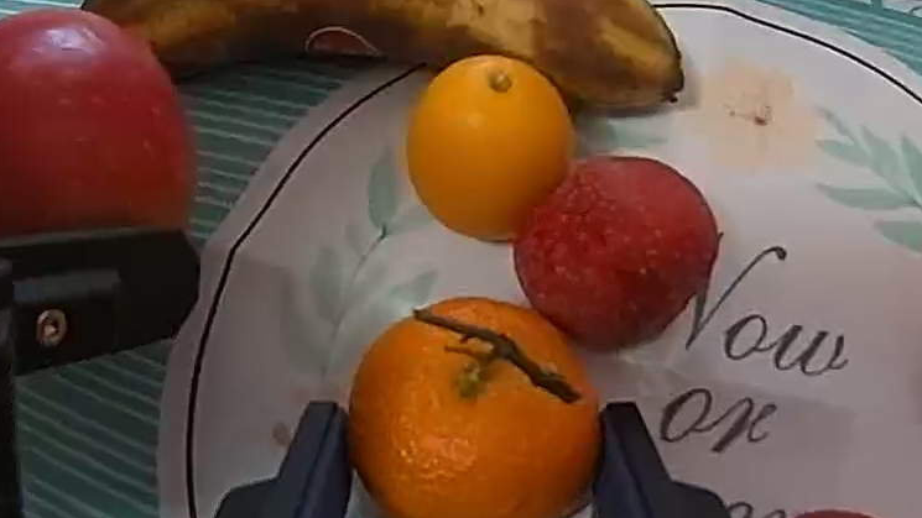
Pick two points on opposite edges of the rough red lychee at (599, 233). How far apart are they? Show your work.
Real span ≈ 2.9 cm
Edges: (550, 192), (686, 307)
Span in pixels = √((686 - 550)² + (307 - 192)²) = 178 px
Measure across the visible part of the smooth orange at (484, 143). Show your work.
Real span ≈ 3.2 cm
Edges: (428, 211), (542, 75)
Span in pixels = √((542 - 428)² + (211 - 75)²) = 177 px
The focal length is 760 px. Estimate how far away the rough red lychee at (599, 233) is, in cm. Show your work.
Depth = focal length · real span / span in pixels = 760 · 2.9 / 178 = 12.4 cm
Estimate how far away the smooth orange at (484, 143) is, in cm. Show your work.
Depth = focal length · real span / span in pixels = 760 · 3.2 / 177 = 13.7 cm
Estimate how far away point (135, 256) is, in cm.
11.0
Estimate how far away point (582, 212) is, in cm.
12.0
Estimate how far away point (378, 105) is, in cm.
16.9
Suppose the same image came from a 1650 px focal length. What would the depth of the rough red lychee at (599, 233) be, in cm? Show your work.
Depth = focal length · real span / span in pixels = 1650 · 2.9 / 178 = 26.9 cm
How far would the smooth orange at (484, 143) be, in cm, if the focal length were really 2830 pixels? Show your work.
Depth = focal length · real span / span in pixels = 2830 · 3.2 / 177 = 51.2 cm
